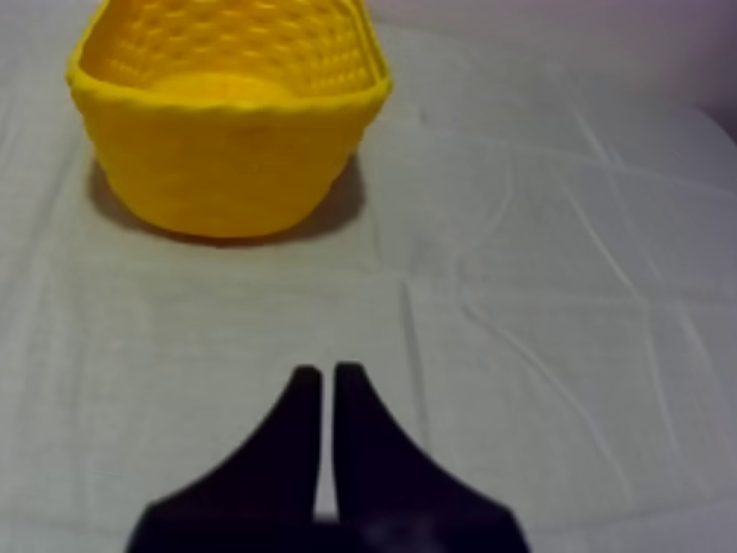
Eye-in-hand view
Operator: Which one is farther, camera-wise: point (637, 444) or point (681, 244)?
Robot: point (681, 244)
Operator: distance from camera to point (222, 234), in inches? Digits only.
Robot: 12.6
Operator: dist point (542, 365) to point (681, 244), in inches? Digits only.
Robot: 8.6
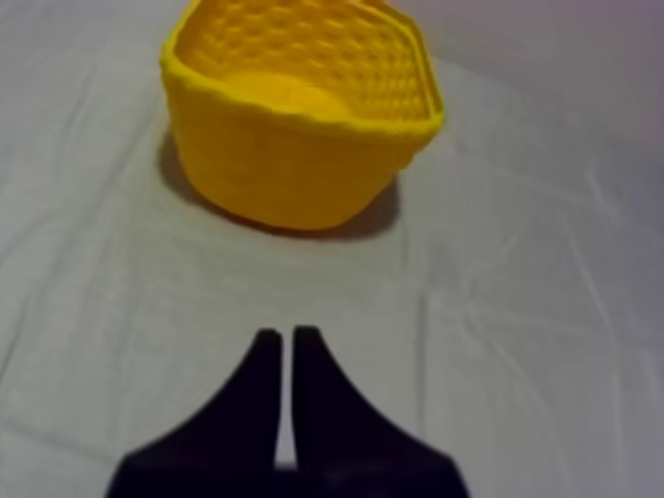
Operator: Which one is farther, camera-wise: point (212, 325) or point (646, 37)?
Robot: point (646, 37)
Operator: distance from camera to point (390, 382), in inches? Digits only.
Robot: 11.4
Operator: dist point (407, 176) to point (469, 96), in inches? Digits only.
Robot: 7.5
